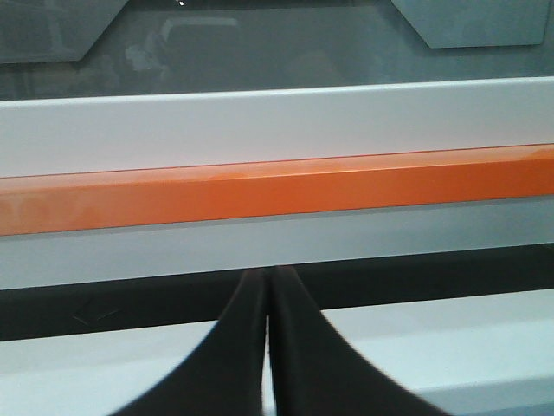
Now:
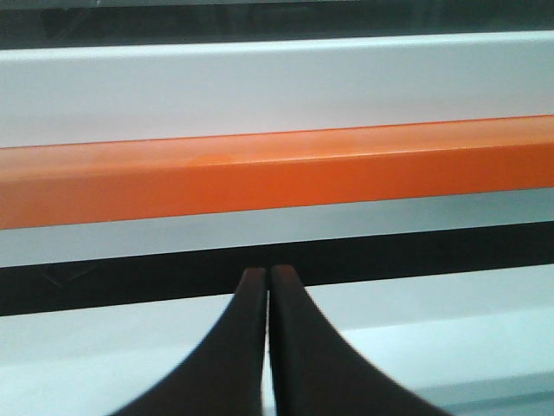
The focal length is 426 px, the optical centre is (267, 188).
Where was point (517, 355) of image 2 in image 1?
[512, 362]
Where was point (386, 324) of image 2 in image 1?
[387, 338]
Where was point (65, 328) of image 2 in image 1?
[93, 344]
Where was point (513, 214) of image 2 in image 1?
[492, 236]
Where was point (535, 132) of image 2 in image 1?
[491, 154]
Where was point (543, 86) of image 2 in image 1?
[492, 119]
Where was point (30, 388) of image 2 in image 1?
[59, 391]
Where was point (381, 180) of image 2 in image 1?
[365, 191]
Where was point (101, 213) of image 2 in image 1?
[137, 219]
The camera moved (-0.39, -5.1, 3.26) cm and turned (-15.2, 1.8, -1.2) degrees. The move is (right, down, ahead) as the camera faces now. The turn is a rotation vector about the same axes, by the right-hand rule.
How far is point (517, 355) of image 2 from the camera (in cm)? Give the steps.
Match in image 1: (512, 362)
Lens distortion: small
Corrected for the turn = (512, 362) rotated by (15.2, -1.8, 1.2) degrees = (476, 243)
Disparity in y = 243 - 355 = -112 px
Pixels from centre = 243 - 188 = 55 px
Depth = (focal length * move down - pixels from centre * move ahead) / disparity = (426 * (-5.1) - 55 * 3.26) / (-112) = (-2172.6 - 179.3) / (-112) = -2351.9 / (-112) = 21.0 cm
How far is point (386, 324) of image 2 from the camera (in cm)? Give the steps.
Match in image 1: (387, 338)
Lens distortion: small
Corrected for the turn = (387, 338) rotated by (15.2, -1.8, 1.2) degrees = (365, 221)
Disparity in y = 221 - 324 = -103 px
Pixels from centre = 221 - 188 = 33 px
Depth = (focal length * move down - pixels from centre * move ahead) / disparity = (426 * (-5.1) - 33 * 3.26) / (-103) = (-2172.6 - 107.58) / (-103) = -2280.18 / (-103) = 22.1 cm
